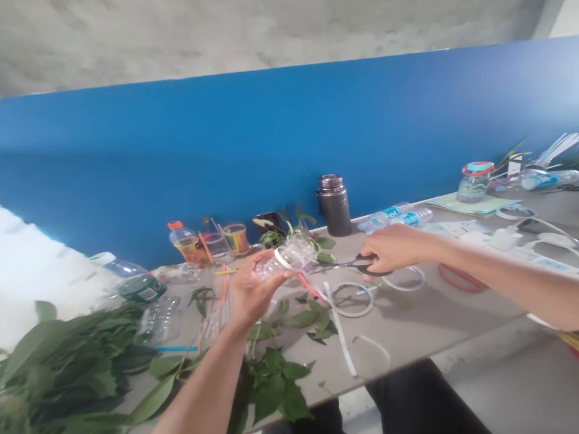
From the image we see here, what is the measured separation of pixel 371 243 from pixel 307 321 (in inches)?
9.79

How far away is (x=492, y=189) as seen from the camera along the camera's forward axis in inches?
26.44

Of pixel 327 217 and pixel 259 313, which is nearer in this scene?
pixel 259 313

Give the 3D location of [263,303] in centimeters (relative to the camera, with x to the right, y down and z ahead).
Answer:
(-3.8, 17.3, 29.5)

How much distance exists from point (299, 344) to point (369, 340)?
0.121 m

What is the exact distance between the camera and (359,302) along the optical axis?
38.3 centimetres

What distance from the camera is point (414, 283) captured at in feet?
1.292

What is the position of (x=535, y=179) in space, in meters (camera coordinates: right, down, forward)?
(0.917, -0.185, 0.612)

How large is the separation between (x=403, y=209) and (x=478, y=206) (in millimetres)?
265

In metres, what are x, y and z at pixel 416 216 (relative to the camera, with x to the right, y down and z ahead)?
(0.403, -0.002, 0.560)

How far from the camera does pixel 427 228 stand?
1.921 feet

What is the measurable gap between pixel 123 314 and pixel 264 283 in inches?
15.42

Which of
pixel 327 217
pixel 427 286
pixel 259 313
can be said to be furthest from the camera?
pixel 327 217

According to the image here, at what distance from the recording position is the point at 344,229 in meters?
0.611

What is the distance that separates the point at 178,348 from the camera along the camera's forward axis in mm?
391

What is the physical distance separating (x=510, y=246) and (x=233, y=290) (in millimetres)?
587

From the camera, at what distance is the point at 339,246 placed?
0.580 meters

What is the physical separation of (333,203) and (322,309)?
1.156 feet

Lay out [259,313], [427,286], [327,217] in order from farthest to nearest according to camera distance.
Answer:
1. [327,217]
2. [427,286]
3. [259,313]

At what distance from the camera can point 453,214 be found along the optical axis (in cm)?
60.9

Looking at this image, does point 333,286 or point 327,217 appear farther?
point 327,217

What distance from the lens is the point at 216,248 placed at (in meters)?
0.629
